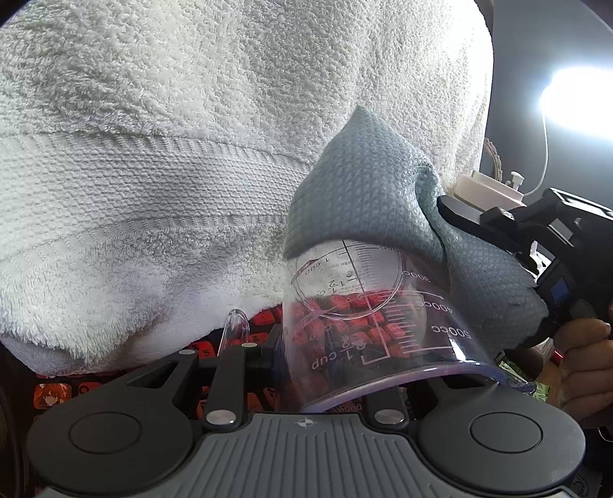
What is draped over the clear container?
A blue-grey cloth
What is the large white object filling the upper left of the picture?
A terry towel
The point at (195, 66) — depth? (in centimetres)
Close to 11.3cm.
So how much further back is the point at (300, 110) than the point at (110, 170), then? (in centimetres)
Looks like 7.1cm.
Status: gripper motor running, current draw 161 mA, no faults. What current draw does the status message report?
The reported current draw is 161 mA.
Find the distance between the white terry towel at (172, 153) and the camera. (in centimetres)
Around 11.8cm.
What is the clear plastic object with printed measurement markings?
A measuring cup
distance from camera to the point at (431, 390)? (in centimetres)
6.6cm or so.
